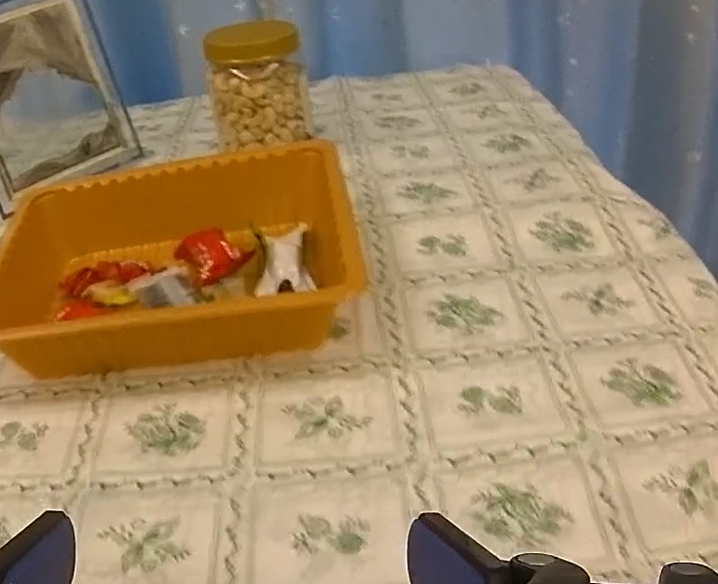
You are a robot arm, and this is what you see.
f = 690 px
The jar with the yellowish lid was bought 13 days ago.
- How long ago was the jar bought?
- 13 days ago
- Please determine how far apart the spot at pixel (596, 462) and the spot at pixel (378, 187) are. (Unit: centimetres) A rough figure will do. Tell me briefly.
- About 35 centimeters.
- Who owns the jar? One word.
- Unknown
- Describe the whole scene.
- A table is covered with a pale cloth patterned with green plants in a grid. On it are an orange plastic basket holding small colorful packets, a clear jar of nuts with a yellowish lid, and a framed item at the left. Blue curtains hang behind, and dark gripper tips show at the bottom edge.
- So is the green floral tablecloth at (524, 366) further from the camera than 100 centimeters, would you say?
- No.
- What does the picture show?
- An orange basket of small wrapped items and a jar of nuts sit on a cloth-covered table in front of blue curtains.
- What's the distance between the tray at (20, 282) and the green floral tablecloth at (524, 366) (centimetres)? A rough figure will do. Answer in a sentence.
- I'd say 37 centimeters.
